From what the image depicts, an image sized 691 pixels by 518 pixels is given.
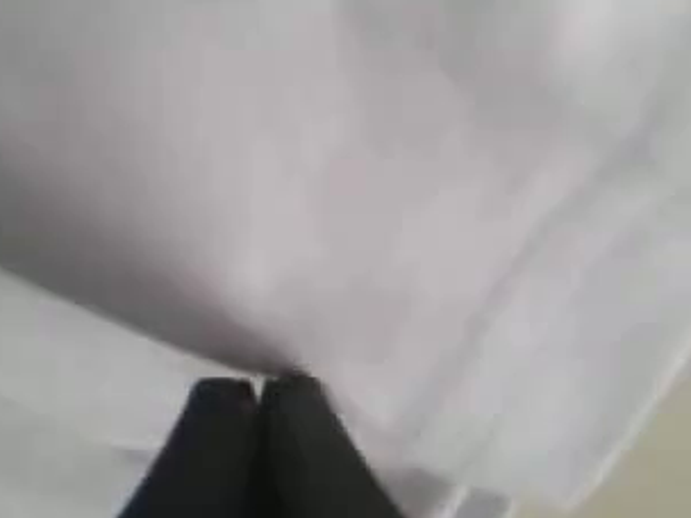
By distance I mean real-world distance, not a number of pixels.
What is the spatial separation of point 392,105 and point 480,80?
0.012m

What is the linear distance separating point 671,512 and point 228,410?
4.11 inches

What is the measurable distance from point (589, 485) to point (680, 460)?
0.047 feet

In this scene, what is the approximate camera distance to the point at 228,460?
0.321ft

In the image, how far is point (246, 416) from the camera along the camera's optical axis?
106 mm

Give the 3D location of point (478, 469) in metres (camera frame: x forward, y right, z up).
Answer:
(0.180, 0.020, -0.032)

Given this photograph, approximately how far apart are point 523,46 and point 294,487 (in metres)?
0.077

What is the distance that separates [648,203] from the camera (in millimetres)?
160

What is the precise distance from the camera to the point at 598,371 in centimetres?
17.2

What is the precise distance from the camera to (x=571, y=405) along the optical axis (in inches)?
6.89

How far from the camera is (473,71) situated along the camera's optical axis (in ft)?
0.494

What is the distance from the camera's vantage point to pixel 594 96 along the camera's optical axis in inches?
6.00

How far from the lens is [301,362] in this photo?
0.168 metres

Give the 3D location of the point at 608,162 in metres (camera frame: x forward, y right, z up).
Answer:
(0.158, 0.036, 0.014)

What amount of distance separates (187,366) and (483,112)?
0.057m

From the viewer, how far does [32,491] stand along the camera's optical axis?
0.180 meters

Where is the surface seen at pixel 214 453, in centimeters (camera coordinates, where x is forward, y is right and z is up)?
(9.9, -1.1, -1.7)
